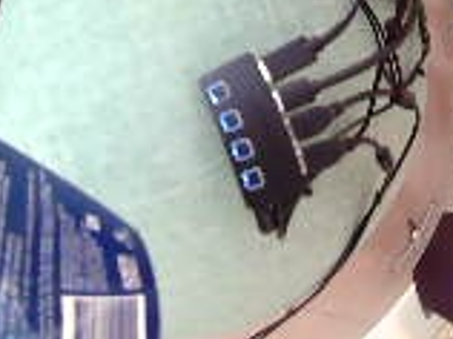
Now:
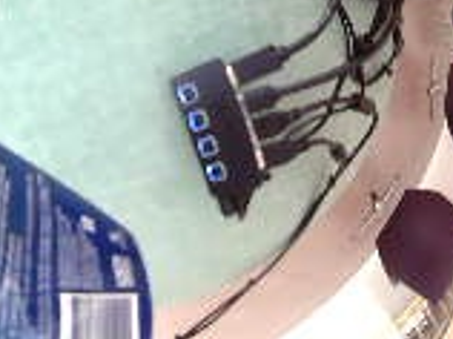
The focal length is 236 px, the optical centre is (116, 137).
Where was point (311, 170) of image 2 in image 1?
[355, 184]
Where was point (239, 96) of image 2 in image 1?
[274, 92]
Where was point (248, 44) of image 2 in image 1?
[276, 42]
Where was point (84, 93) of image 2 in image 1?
[110, 96]
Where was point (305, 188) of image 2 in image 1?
[350, 206]
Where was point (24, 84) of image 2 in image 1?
[51, 87]
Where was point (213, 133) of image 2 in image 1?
[248, 135]
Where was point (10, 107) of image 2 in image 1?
[35, 110]
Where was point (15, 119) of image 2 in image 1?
[40, 122]
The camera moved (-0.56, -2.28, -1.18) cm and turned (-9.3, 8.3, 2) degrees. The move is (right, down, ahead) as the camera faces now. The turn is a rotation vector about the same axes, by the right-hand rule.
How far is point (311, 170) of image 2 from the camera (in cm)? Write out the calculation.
Match in image 1: (355, 184)
Lens distortion: too large to triangulate
Depth ~ 17.0 cm
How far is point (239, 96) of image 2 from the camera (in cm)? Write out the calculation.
Match in image 1: (274, 92)
Lens distortion: too large to triangulate
Depth ~ 12.6 cm
